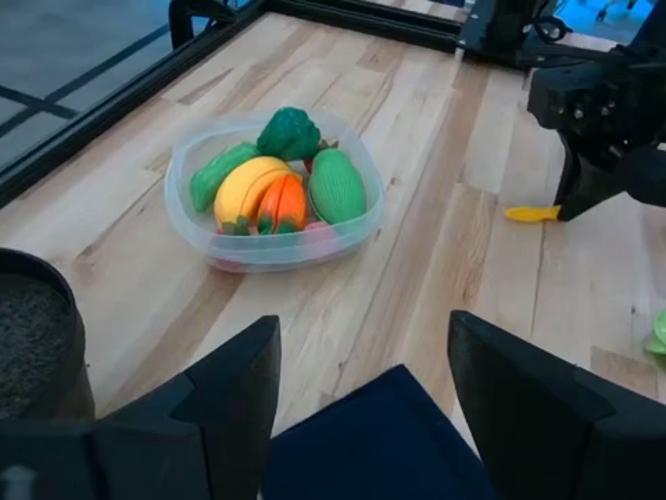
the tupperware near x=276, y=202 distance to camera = 35 centimetres.
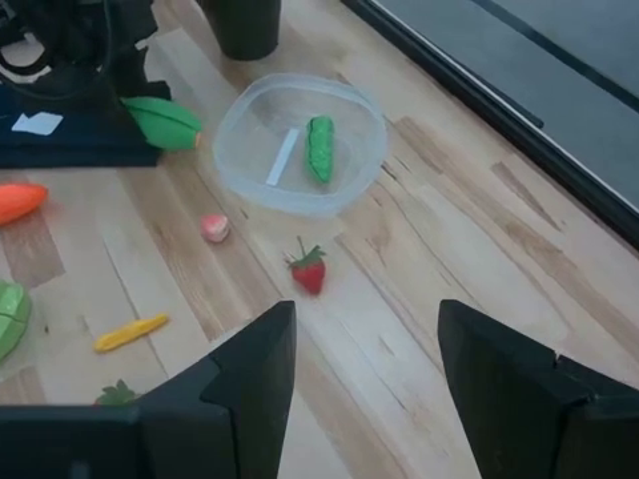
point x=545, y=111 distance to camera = 181 centimetres.
